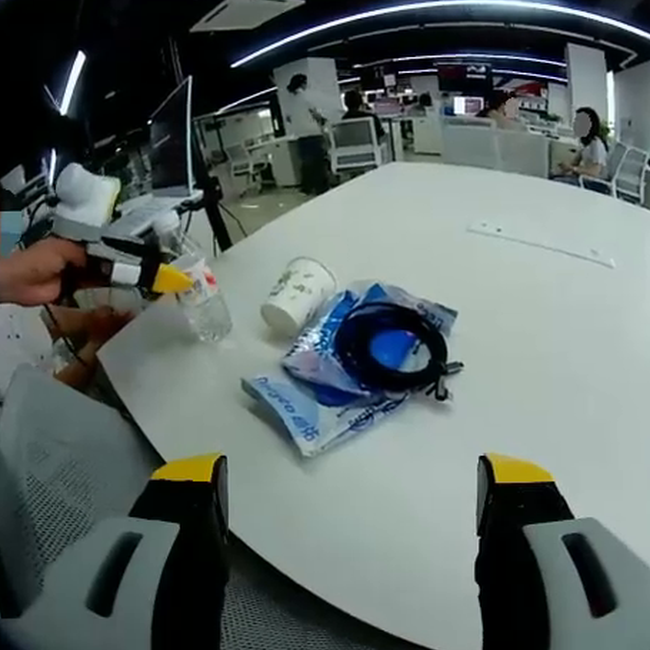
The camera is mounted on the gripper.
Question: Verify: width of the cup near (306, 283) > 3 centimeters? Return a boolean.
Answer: True

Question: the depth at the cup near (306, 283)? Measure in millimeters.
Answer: Around 346 millimeters

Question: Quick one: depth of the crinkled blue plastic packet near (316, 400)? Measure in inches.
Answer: Around 10.9 inches

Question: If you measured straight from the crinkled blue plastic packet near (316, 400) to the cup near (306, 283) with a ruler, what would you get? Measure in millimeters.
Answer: Around 139 millimeters

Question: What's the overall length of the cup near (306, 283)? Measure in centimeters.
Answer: Around 9.6 centimeters

